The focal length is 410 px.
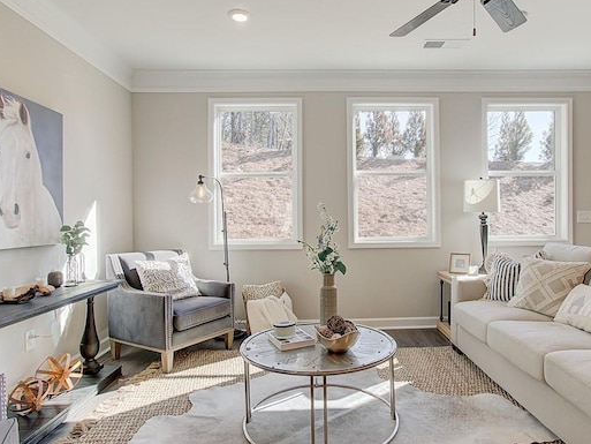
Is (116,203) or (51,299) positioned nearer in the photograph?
(51,299)

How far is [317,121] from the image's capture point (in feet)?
13.9

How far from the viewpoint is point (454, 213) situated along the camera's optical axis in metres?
4.20

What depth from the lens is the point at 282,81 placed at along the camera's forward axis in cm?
422

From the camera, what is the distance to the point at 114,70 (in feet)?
12.9

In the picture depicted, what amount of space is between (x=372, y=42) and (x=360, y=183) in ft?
4.65

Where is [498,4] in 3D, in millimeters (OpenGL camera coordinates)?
(1028, 1103, -2013)

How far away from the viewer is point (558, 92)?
13.6ft

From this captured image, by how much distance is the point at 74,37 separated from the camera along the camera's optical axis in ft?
10.7

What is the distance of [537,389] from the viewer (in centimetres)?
212

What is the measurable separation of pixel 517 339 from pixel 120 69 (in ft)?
13.1

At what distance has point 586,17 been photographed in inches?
116

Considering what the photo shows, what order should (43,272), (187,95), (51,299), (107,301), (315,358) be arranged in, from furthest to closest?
(187,95), (107,301), (43,272), (51,299), (315,358)

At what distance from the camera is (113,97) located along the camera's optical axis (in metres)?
3.96

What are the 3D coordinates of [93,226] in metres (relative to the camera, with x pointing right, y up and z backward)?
(-1.70, -0.04, -3.62)

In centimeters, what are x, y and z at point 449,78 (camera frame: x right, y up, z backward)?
(161, 148, -416)

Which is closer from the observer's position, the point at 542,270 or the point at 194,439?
the point at 194,439

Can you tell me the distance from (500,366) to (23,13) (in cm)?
377

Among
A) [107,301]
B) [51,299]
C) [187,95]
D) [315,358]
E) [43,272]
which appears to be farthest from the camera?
[187,95]

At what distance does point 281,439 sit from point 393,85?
345cm

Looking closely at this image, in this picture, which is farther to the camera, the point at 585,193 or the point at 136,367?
the point at 585,193

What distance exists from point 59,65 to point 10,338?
76.1 inches

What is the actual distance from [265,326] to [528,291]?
7.43ft
